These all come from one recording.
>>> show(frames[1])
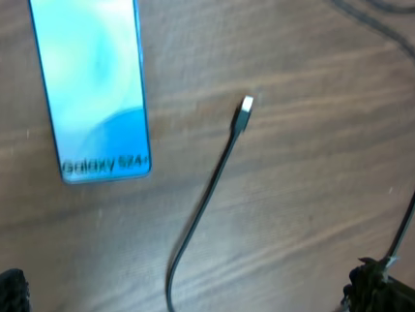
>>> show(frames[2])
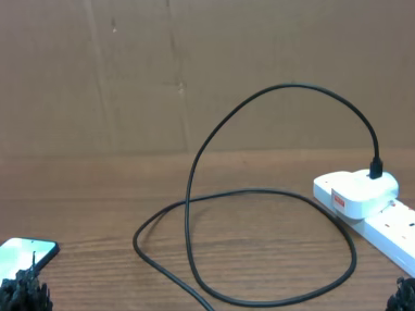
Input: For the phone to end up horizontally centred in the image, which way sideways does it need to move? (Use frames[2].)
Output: right
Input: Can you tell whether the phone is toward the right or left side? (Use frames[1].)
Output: left
